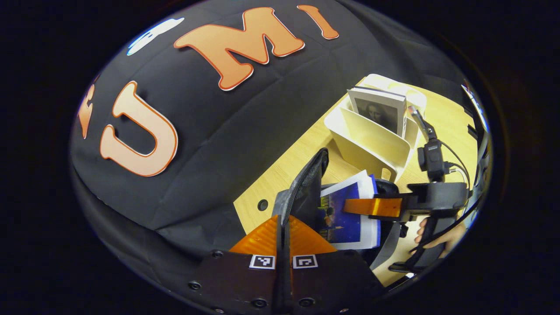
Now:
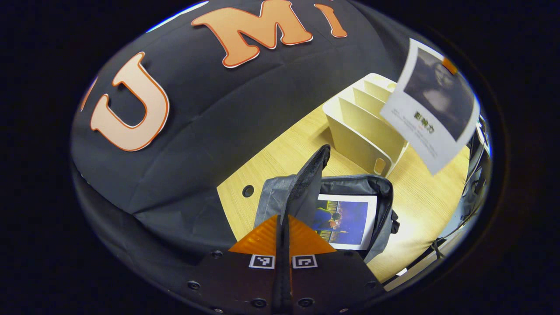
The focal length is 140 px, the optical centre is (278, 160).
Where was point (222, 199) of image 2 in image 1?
[239, 213]
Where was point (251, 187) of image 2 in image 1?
[265, 201]
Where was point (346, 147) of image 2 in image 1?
[353, 158]
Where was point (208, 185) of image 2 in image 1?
[224, 201]
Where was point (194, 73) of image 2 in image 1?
[193, 100]
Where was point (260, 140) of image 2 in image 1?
[270, 155]
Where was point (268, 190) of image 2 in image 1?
[279, 202]
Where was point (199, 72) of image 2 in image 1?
[198, 99]
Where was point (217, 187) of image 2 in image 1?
[233, 202]
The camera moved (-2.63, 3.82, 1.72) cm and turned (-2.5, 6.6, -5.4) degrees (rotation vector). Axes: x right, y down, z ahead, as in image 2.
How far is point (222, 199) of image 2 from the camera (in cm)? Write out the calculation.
Same point in image 1: (239, 213)
Lens distortion: too large to triangulate
Depth by eye ≈ 56.9 cm
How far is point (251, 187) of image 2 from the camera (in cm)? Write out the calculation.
Same point in image 1: (265, 201)
Lens distortion: too large to triangulate
Depth by eye ≈ 54.6 cm
